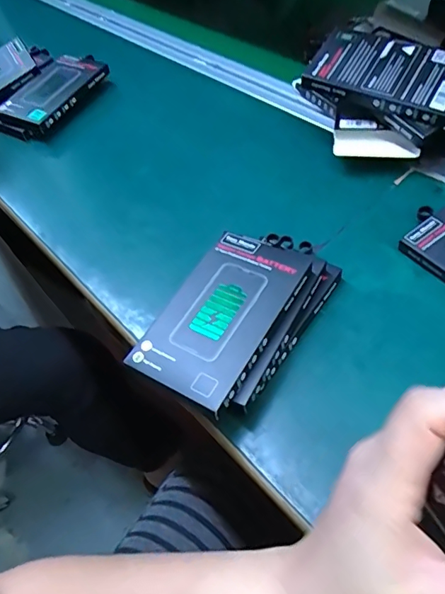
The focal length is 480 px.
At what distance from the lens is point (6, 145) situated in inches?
25.13

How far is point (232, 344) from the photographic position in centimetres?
31.9

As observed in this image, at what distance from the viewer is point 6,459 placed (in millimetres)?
1077

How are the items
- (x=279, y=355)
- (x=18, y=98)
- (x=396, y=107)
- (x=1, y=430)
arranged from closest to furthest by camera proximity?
(x=279, y=355), (x=396, y=107), (x=18, y=98), (x=1, y=430)

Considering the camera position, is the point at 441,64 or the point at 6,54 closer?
the point at 441,64

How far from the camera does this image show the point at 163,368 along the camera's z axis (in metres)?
0.32

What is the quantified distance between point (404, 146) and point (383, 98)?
45 mm

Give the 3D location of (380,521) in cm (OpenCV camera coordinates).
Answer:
(5.8, 8.3, 17.4)

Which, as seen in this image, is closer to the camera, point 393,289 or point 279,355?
point 279,355

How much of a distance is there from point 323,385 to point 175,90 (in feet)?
1.34

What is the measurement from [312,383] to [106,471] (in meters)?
0.87

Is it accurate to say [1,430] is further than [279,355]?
Yes

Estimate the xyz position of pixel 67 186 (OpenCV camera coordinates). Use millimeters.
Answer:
(-177, -126, 554)

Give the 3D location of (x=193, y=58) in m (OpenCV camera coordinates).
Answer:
(-0.038, -0.309, 0.637)

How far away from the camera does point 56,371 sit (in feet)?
2.32

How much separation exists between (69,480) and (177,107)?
86.2 cm

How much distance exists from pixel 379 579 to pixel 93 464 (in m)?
1.01

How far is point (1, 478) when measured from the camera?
3.499ft

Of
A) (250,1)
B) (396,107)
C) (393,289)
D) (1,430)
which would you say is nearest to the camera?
(393,289)

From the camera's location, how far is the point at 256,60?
94.2 cm

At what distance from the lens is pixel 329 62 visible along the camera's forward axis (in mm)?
445

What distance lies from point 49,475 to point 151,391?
19.51 inches

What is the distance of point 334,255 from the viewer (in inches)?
15.81
